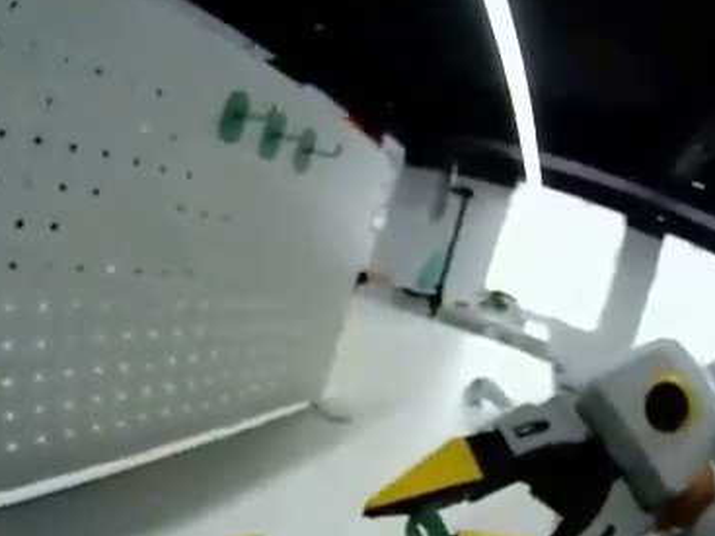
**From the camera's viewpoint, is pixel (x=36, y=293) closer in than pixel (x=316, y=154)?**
yes

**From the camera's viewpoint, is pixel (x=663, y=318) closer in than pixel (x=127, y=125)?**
no

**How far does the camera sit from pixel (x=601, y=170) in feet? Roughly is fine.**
The distance between the lens and pixel (x=601, y=170) is 14 feet.

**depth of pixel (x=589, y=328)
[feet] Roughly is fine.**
In this image, the depth of pixel (x=589, y=328) is roughly 15 feet.

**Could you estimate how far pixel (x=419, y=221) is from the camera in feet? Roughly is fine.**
The z-distance from the camera to pixel (x=419, y=221) is 17 feet.

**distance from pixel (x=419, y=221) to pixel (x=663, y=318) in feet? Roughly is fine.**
Measured point to point, pixel (x=419, y=221) and pixel (x=663, y=318) are 11 feet apart.

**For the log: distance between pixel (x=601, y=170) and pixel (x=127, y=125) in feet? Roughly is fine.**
Going straight from pixel (x=601, y=170) to pixel (x=127, y=125) covers 17 feet.

